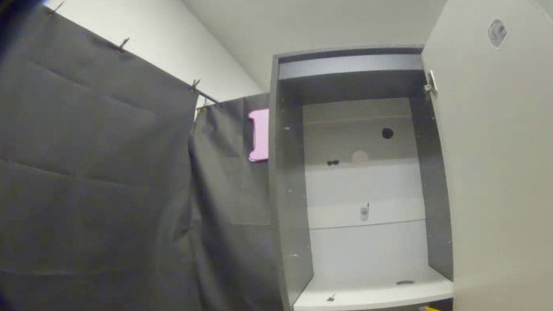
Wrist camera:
Q: Is the point at column 295, row 134 at less than 43 centimeters from the camera?
A: No.
Q: what depth is the point at column 156, row 242 at
A: Around 100.4 centimeters.
Q: Given the point at column 217, row 72 and the point at column 449, row 268, return the one closer to the camera.
A: Going with the point at column 449, row 268.
Q: What is the depth value of the point at column 398, row 163?
A: Close to 74.0 centimeters.
Q: Who is nearer to the camera, the point at column 464, row 100 or the point at column 495, row 21?
A: the point at column 495, row 21
